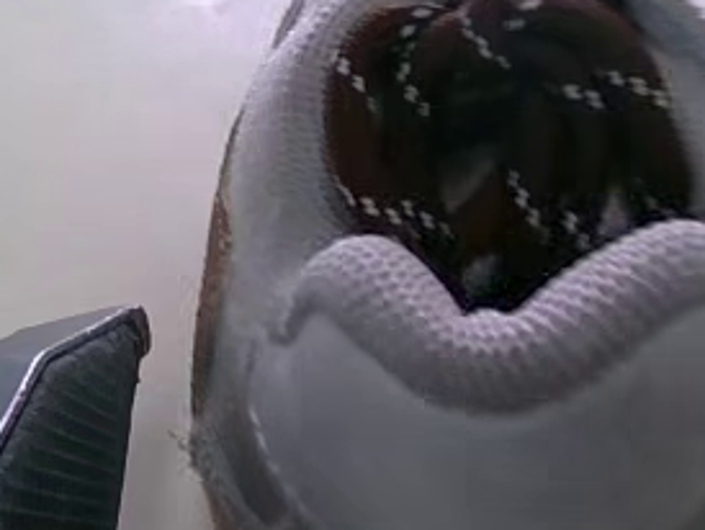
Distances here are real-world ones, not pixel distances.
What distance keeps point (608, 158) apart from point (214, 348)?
3.4 cm

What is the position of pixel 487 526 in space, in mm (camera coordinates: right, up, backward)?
(9, -17, -65)

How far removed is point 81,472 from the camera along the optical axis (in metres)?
0.083

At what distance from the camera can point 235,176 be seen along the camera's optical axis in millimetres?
84

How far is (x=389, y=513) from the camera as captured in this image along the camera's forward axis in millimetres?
67

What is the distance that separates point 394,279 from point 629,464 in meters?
0.020

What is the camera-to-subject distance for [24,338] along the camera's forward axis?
0.087m

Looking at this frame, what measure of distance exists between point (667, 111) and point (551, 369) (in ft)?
0.087

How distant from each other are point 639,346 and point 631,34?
2.9cm

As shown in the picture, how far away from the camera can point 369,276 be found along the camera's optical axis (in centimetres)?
6.9

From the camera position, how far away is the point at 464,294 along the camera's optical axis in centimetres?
7.6

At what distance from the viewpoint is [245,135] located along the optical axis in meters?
0.084

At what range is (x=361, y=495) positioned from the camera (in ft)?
0.222

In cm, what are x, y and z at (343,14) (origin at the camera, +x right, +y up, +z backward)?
(-0.1, 2.1, -8.4)

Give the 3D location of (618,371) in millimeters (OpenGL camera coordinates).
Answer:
(17, -7, -63)

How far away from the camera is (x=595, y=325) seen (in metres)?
0.063
